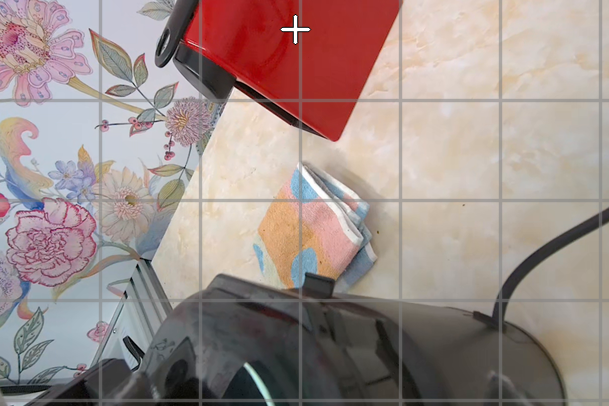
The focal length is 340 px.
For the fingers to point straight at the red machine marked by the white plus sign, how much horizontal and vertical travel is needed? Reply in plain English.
Move 1.0 inches to the left and 3.2 inches up to align with the red machine marked by the white plus sign.
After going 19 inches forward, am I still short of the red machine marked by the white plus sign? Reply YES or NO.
NO.
